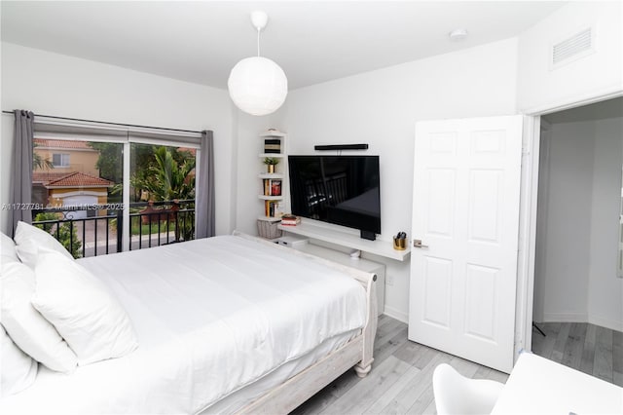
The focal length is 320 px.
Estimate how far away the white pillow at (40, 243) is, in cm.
199.8
